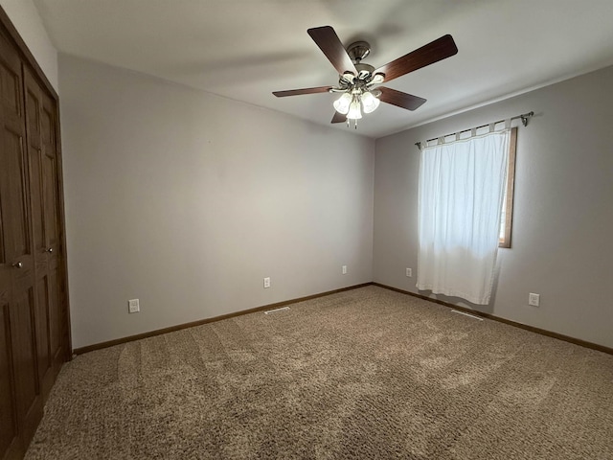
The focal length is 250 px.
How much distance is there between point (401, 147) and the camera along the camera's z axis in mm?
3723

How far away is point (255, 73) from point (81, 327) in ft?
8.58

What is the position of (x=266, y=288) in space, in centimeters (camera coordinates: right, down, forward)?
(-49, 72, 312)

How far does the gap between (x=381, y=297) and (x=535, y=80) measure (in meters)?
2.84

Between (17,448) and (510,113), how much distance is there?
4.37m

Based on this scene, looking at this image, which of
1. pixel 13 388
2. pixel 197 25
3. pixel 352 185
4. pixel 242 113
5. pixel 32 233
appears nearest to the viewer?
pixel 13 388

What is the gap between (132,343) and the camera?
2.29 metres

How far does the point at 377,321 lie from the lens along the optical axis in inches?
110

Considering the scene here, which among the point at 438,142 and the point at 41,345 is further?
the point at 438,142

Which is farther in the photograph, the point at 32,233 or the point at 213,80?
the point at 213,80

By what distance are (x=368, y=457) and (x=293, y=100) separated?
2952 mm

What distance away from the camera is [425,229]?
3408 millimetres

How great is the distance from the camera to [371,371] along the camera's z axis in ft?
6.26

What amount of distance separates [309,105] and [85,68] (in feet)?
6.57

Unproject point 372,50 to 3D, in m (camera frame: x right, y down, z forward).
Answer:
(0.49, -1.35, 1.91)

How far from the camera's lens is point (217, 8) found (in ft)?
5.02

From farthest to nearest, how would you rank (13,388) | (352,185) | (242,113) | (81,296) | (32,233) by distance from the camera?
(352,185) > (242,113) > (81,296) > (32,233) > (13,388)

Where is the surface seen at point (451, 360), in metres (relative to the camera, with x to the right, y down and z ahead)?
(1.17, 1.06, 2.05)

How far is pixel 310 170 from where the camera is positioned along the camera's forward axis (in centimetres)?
342

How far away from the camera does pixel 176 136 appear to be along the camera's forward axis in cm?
246

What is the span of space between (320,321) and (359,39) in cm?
256

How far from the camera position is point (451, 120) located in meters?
3.13
